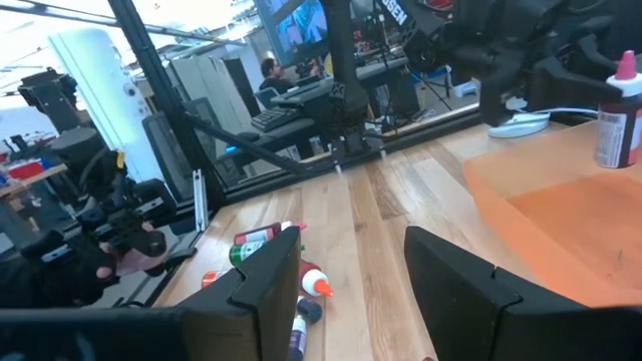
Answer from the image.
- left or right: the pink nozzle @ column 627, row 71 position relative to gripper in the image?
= right
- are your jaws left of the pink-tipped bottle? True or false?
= True.
